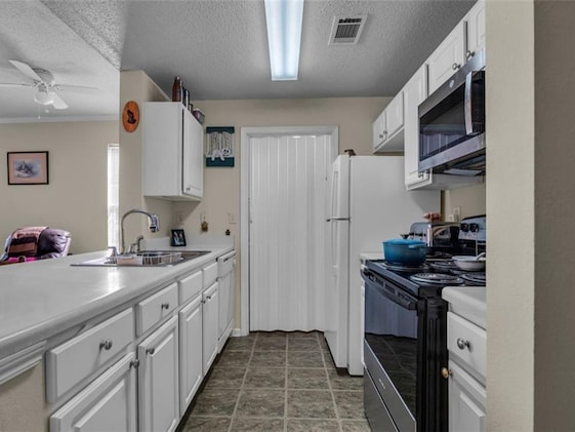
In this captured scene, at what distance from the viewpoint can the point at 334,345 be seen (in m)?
2.64

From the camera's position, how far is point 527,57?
579 mm

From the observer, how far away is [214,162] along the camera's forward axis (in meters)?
3.43

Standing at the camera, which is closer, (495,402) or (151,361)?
(495,402)

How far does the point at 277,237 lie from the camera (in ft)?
11.5

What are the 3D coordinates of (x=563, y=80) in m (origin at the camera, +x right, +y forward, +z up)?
(0.45, 0.57, 0.22)

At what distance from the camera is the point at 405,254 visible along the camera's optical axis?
165 centimetres

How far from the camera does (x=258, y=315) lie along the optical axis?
3.49 meters

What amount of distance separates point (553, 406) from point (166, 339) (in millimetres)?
1393

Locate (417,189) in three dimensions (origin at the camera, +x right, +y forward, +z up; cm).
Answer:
(96, 252, 20)

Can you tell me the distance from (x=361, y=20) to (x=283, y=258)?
87.6 inches

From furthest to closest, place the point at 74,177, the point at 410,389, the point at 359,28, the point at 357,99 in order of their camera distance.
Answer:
1. the point at 74,177
2. the point at 357,99
3. the point at 359,28
4. the point at 410,389

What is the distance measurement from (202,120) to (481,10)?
2446 millimetres

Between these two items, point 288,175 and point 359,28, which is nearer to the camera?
point 359,28

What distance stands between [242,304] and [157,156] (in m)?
1.66

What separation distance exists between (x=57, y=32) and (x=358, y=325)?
3.02 m

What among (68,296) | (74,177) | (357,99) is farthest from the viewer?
(74,177)

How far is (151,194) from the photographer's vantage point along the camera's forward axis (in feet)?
8.93

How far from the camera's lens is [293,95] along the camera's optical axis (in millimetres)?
3353

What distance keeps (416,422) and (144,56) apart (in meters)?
2.79

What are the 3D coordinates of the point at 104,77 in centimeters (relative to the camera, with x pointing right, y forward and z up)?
(-178, 322, 134)

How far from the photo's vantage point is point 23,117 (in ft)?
15.0
